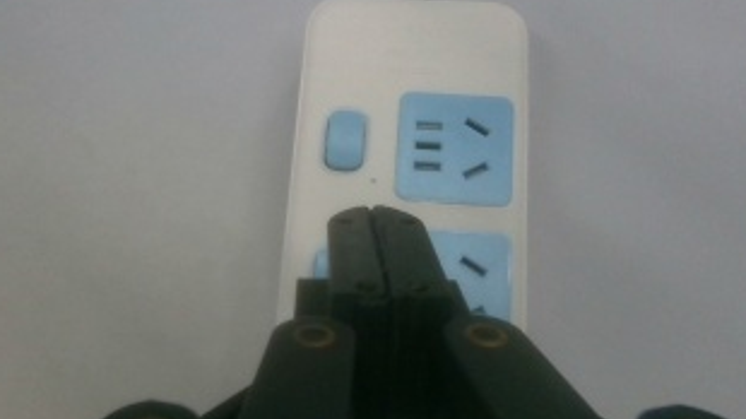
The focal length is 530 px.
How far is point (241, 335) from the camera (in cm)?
17.9
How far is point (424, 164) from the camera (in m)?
0.156
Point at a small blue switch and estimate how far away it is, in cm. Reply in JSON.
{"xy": [345, 138], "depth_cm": 15.8}
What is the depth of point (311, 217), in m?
0.156
